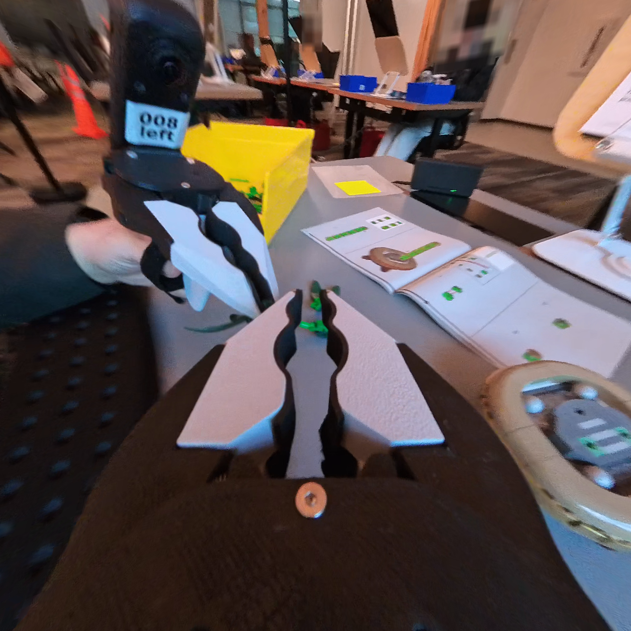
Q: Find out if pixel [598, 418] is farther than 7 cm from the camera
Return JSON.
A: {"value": true}
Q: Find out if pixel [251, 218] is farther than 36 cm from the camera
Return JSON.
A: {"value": false}
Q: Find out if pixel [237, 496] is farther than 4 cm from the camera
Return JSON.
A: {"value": true}
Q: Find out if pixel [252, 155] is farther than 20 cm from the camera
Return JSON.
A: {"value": true}
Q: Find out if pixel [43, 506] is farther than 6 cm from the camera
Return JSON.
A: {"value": true}
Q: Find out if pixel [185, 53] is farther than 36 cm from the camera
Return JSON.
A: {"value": false}
